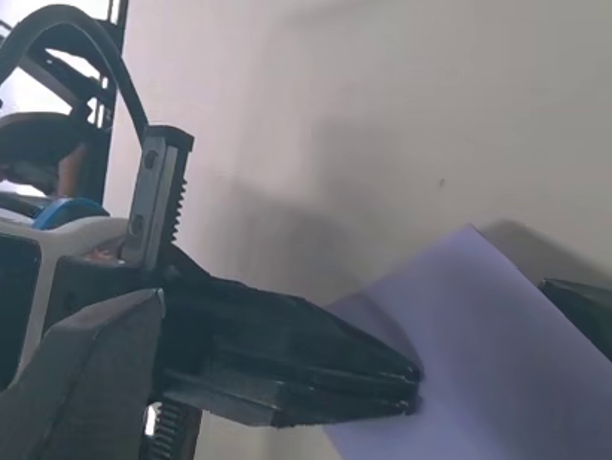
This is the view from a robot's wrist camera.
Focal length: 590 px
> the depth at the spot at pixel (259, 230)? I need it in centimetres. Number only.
22.9
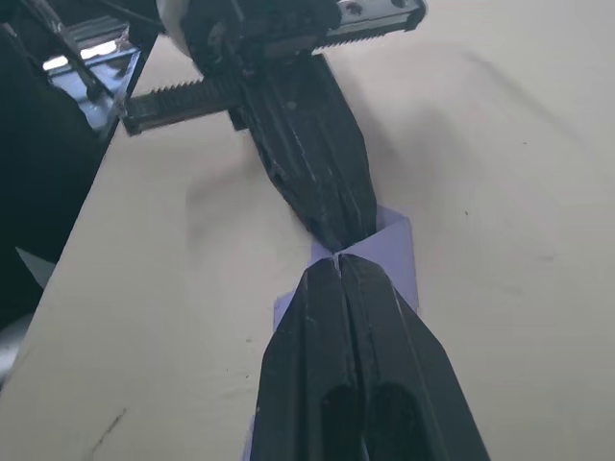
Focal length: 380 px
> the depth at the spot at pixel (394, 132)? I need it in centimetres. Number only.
17.3
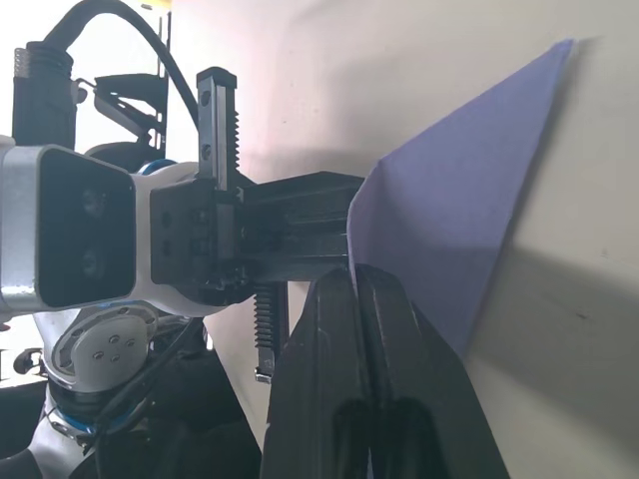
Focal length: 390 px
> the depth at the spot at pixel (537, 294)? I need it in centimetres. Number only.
8.9
